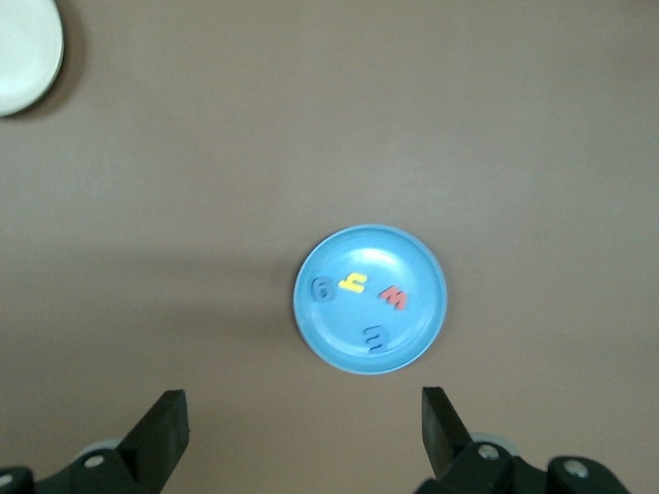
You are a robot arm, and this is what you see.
Operator question: is the blue plate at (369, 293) on the right of the gripper? (Y/N)
Y
Along the line the hand is pointing, how far ahead of the fingertips does the blue plate lie?
roughly 14.5 in
